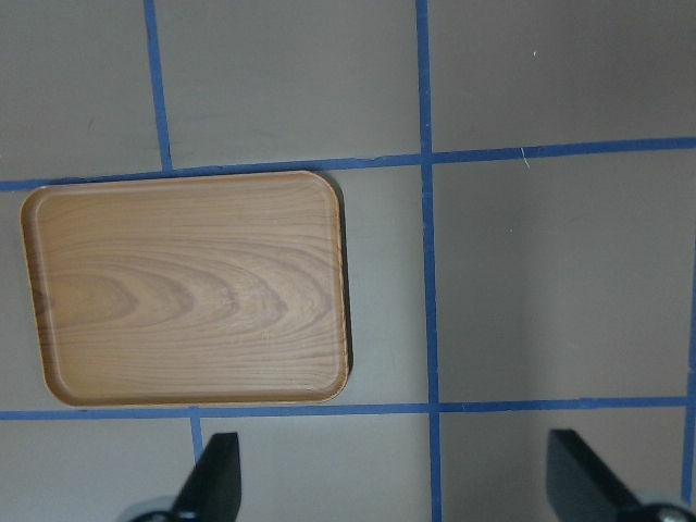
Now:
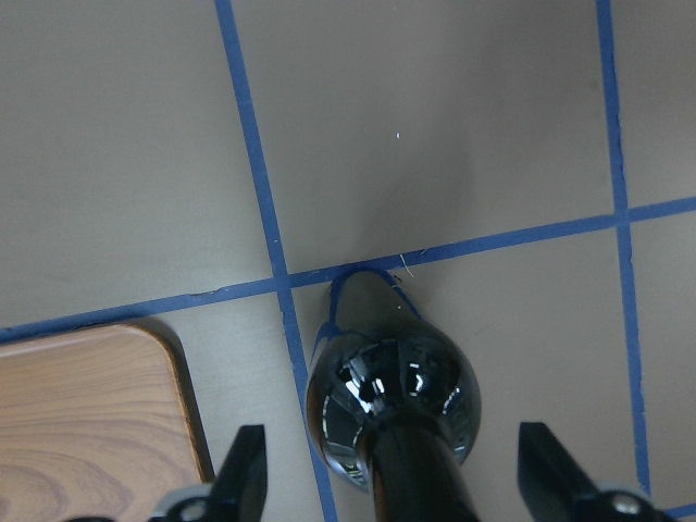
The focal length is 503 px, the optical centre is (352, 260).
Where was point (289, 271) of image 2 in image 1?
[433, 150]
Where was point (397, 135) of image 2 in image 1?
[535, 54]
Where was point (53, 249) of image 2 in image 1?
[265, 111]
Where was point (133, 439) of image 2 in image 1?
[296, 264]
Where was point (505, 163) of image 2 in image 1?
[615, 85]
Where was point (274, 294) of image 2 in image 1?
[419, 166]
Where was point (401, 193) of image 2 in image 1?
[530, 99]
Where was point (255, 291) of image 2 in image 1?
[405, 163]
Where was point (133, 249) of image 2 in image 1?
[321, 118]
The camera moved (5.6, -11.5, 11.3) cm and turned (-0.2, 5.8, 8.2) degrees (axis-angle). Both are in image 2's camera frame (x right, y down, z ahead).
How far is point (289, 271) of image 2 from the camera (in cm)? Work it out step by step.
Same point in image 1: (433, 150)
Lens distortion: small
Without the rotation = (433, 150) rotated by (0.2, -5.8, -8.2) degrees = (365, 142)
Shift in y = 142 - 271 = -129 px
Pixels from centre = 142 - 260 = -118 px
Depth = (focal length * move down - pixels from centre * move ahead) / shift = (503 * (-11.5) - (-118) * 11.3) / (-129) = (-5784.5 - (-1333.4)) / (-129) = -4451.1 / (-129) = 34.5 cm
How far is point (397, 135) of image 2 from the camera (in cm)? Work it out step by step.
Same point in image 1: (535, 54)
Lens distortion: small
Without the rotation = (535, 54) rotated by (0.2, -5.8, -8.2) degrees = (449, 38)
Shift in y = 38 - 135 = -97 px
Pixels from centre = 38 - 260 = -222 px
Depth = (focal length * move down - pixels from centre * move ahead) / shift = (503 * (-11.5) - (-222) * 11.3) / (-97) = (-5784.5 - (-2508.6)) / (-97) = -3275.9 / (-97) = 33.8 cm
